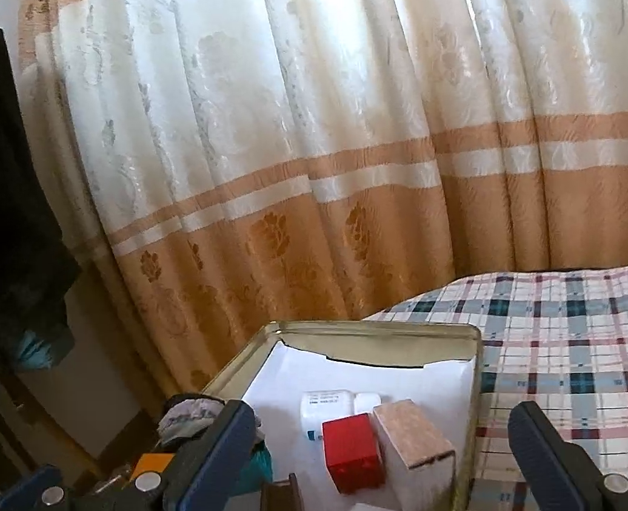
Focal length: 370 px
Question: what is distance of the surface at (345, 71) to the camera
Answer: 0.525 meters or so.

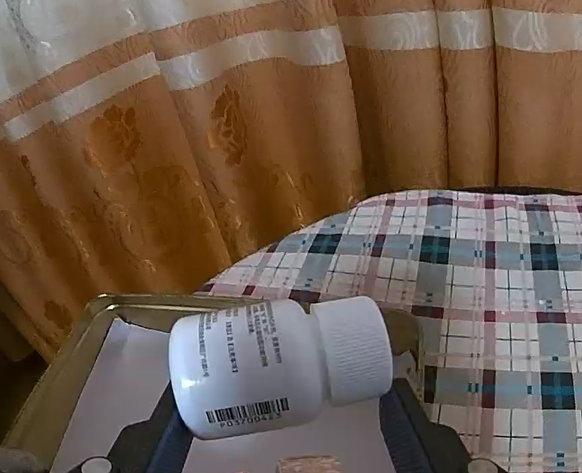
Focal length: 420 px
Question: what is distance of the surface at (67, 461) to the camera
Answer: 0.188 meters or so.

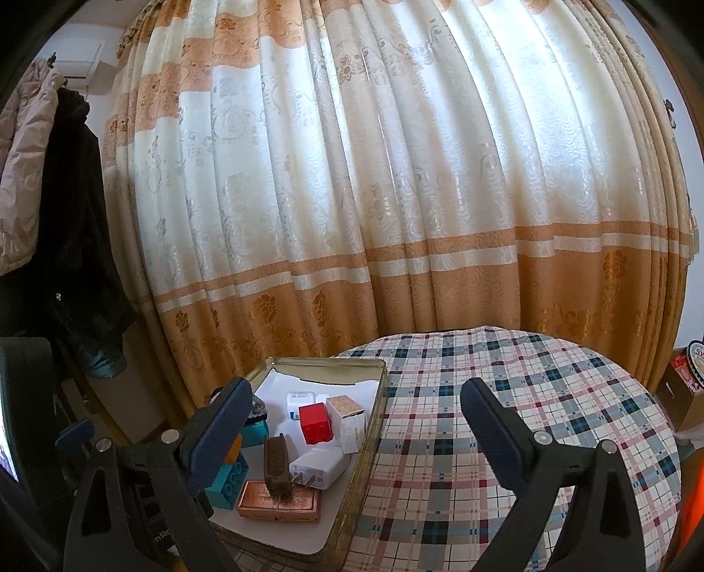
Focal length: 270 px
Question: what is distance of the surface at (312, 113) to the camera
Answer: 0.534 meters or so.

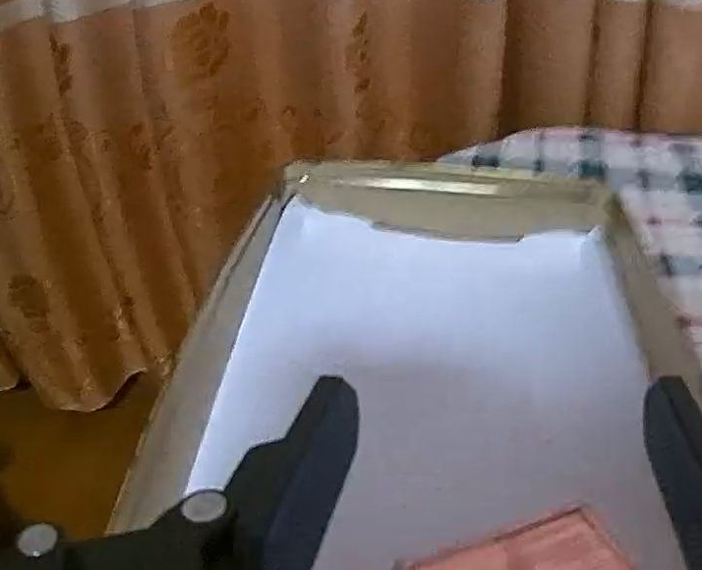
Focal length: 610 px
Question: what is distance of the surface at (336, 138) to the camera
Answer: 0.572 meters or so.

